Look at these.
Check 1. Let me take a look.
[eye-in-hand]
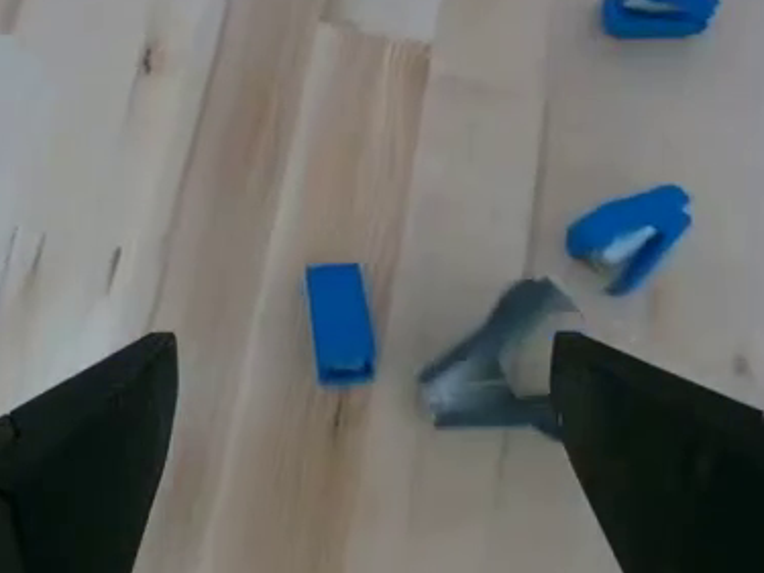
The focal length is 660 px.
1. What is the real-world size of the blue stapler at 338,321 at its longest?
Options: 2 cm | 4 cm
4 cm
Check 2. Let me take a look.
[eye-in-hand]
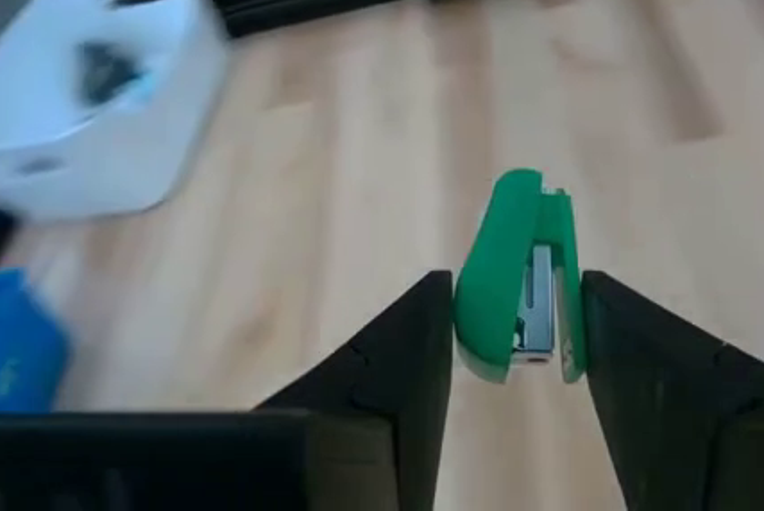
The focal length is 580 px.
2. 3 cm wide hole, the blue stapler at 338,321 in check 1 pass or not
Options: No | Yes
Yes
